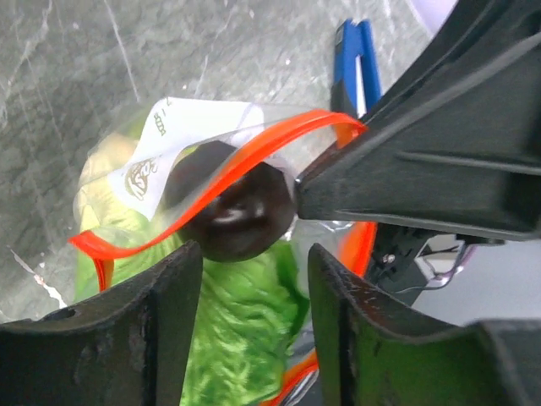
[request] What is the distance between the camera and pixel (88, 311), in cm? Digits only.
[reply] 7.7
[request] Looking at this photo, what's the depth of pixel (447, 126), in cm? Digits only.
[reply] 11.1
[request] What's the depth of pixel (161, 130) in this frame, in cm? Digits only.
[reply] 16.1
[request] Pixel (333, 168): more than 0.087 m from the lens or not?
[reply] yes
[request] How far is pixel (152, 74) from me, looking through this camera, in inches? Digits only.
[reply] 14.1
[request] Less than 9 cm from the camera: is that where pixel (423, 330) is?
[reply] yes
